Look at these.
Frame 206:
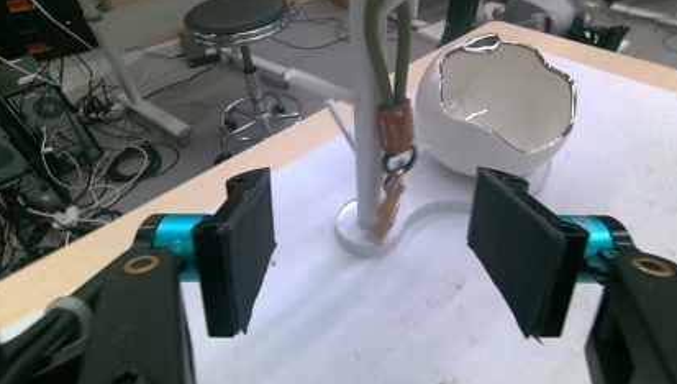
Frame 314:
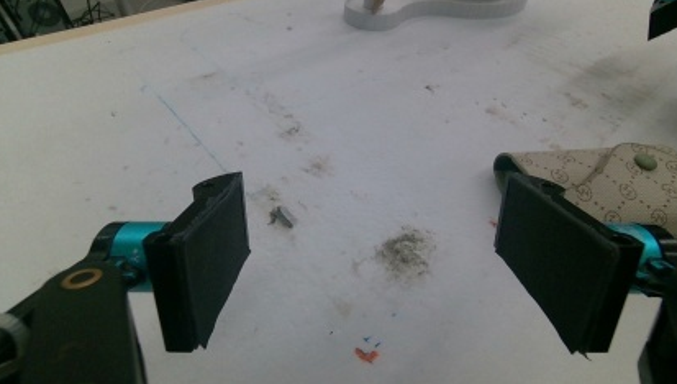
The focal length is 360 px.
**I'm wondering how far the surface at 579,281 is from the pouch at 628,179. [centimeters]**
14.1

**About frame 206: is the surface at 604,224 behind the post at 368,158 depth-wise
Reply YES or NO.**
NO

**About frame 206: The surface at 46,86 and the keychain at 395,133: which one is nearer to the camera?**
keychain at 395,133

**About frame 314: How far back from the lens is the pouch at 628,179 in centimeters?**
17.5

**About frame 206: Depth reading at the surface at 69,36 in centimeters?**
193.2

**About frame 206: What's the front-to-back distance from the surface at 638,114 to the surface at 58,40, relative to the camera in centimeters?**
154.4

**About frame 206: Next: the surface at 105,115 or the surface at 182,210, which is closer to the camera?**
surface at 182,210

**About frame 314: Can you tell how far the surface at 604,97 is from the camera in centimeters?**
28.5

